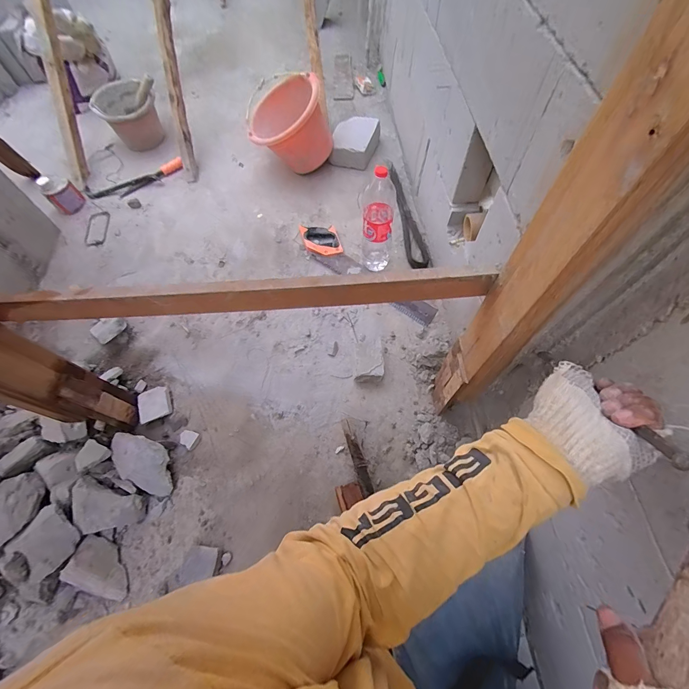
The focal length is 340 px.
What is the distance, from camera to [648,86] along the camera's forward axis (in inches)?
9.47

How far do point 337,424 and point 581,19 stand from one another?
79.4 cm

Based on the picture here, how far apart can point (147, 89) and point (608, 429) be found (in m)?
1.592

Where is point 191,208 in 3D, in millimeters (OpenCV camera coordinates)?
(-537, -478, 1195)

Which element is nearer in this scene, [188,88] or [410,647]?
[410,647]

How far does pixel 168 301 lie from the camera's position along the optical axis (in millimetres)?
523

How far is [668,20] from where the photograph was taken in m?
0.223

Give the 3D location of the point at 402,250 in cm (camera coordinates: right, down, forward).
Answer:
(18.8, -30.2, 110.1)

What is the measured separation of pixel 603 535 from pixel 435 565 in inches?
12.47

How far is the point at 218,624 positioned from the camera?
18.1cm

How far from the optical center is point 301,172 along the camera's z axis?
1.170m

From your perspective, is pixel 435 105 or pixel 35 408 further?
pixel 435 105

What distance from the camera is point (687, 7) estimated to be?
0.688 feet

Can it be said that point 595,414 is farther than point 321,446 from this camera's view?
No

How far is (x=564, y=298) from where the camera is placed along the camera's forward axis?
0.385m

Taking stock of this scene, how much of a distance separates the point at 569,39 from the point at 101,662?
2.263 ft

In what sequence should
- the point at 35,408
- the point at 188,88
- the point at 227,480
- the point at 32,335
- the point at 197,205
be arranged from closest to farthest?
the point at 35,408, the point at 227,480, the point at 32,335, the point at 197,205, the point at 188,88

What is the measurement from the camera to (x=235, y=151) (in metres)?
1.291

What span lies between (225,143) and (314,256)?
2.209 ft

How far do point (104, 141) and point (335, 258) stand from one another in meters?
1.016

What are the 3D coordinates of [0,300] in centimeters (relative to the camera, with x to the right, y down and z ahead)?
(-54.5, -7.0, 53.9)

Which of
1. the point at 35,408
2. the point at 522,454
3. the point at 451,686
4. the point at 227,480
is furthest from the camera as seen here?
the point at 227,480

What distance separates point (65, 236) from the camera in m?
1.149
